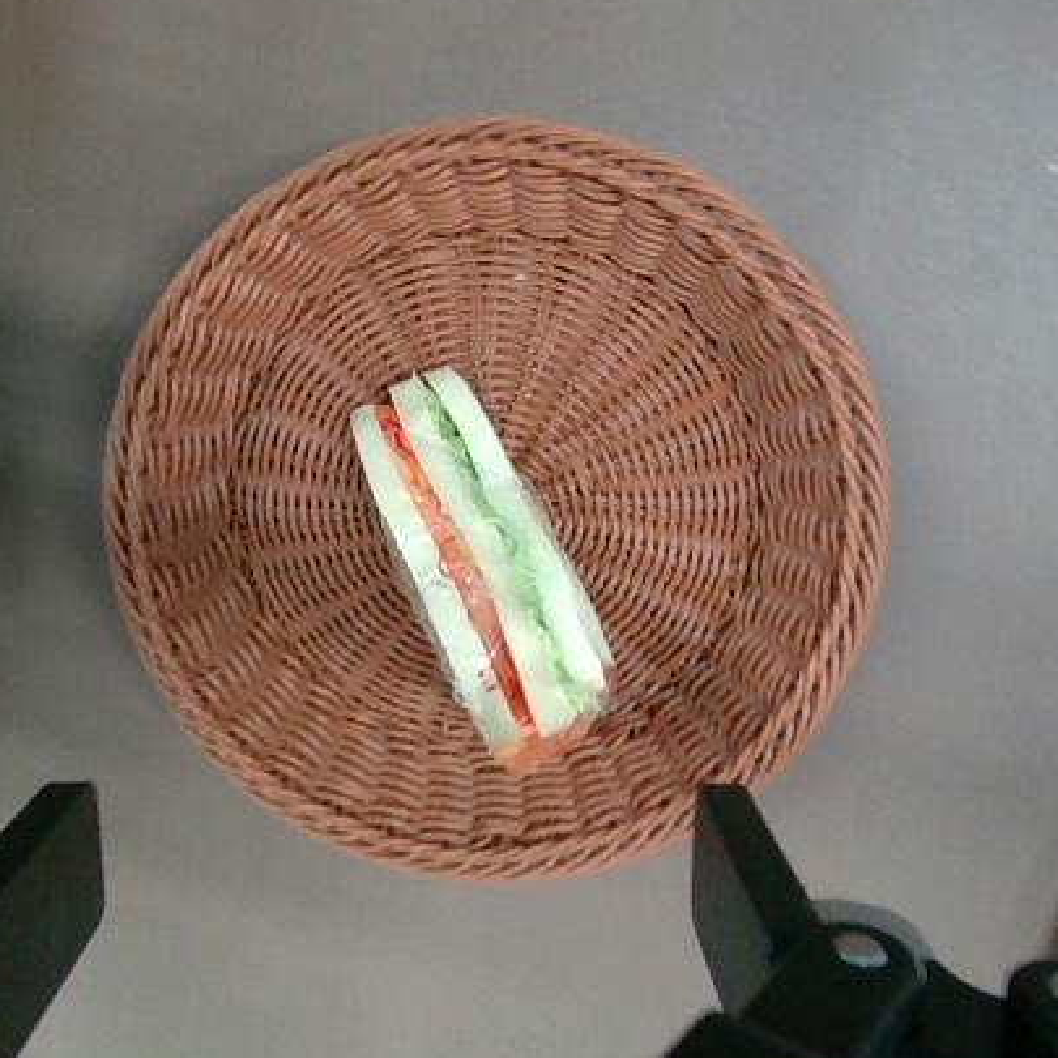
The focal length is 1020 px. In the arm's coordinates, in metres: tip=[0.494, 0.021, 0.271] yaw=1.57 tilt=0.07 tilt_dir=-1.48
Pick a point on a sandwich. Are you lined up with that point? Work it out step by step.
Sandwich: at (489, 573)
Where the gripper would land: (481, 535)
Error right in the picture: about 0.003 m
Error up in the picture: about -0.010 m
Picture right, in the arm's axes = (cos(yaw), sin(yaw)) = (cos(1.57), sin(1.57)) = (0.001, 1.000)
Picture up, in the arm's axes = (-sin(yaw), cos(yaw)) = (-1.000, 0.001)
Move = error right * picture right + error up * picture up = 0.003 * (0.001, 1.000) + (-0.010) * (-1.000, 0.001) = (0.010, 0.003) m
Goal = tip + move = (0.494, 0.021) + (0.010, 0.003) = (0.504, 0.024) m
Distance to move = sqrt(0.010^2 + 0.003^2) = 0.010 m
Lined up (within 0.02 m)? 0.010 < 0.02, so yes
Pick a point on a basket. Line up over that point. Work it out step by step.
Basket: at (735, 304)
Where the gripper would land: (481, 535)
Error right in the picture: about 0.091 m
Error up in the picture: about 0.078 m
Picture right, in the arm's axes = (cos(yaw), sin(yaw)) = (cos(1.57), sin(1.57)) = (0.001, 1.000)
Picture up, in the arm's axes = (-sin(yaw), cos(yaw)) = (-1.000, 0.001)
Move = error right * picture right + error up * picture up = 0.091 * (0.001, 1.000) + 0.078 * (-1.000, 0.001) = (-0.078, 0.091) m
Goal = tip + move = (0.494, 0.021) + (-0.078, 0.091) = (0.416, 0.112) m
Distance to move = sqrt((-0.078)^2 + 0.091^2) = 0.120 m
Lined up already (within 0.02 m)? 0.120 >= 0.02, so no
